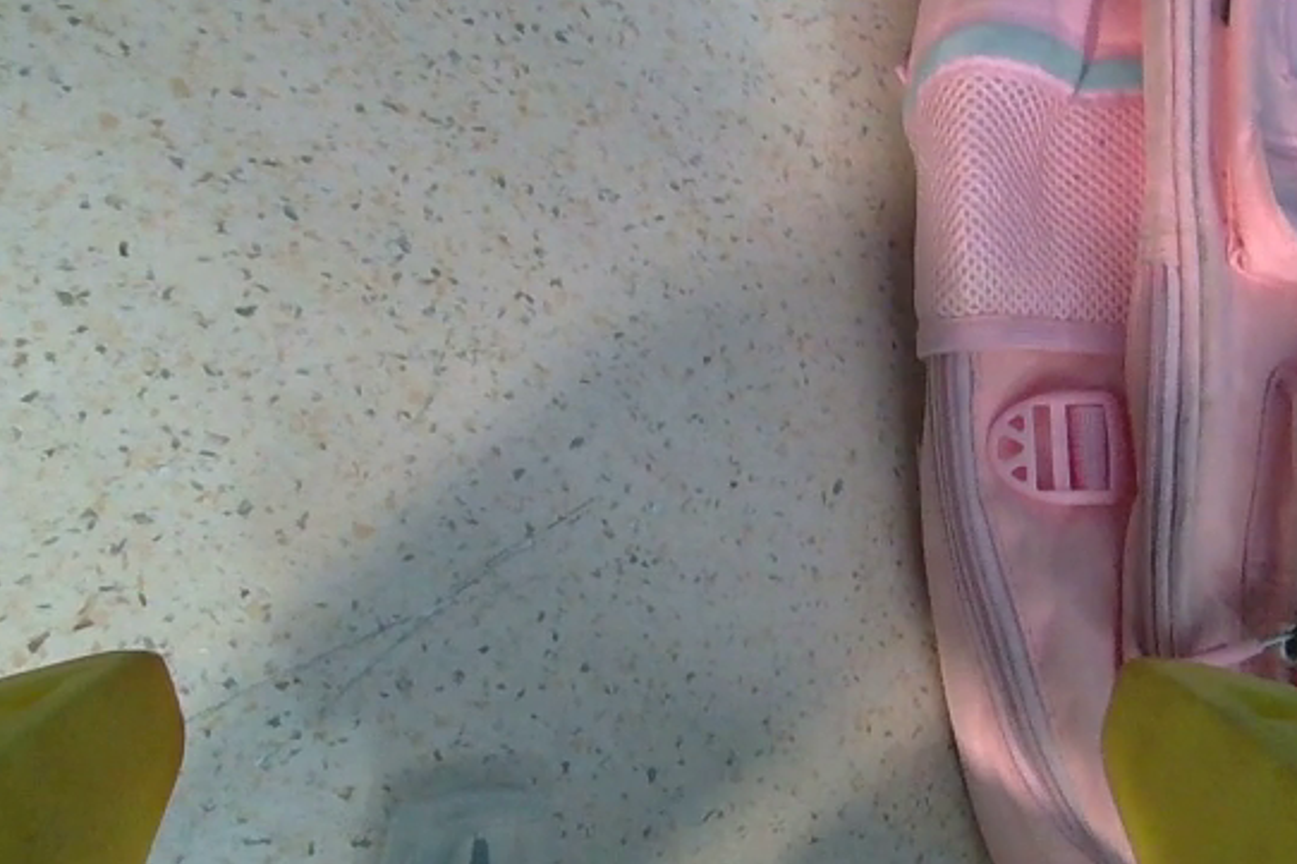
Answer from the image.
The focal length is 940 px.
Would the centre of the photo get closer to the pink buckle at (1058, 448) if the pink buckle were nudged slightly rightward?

no

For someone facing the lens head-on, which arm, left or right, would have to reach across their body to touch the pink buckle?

right

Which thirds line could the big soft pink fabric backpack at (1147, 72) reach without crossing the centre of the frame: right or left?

right

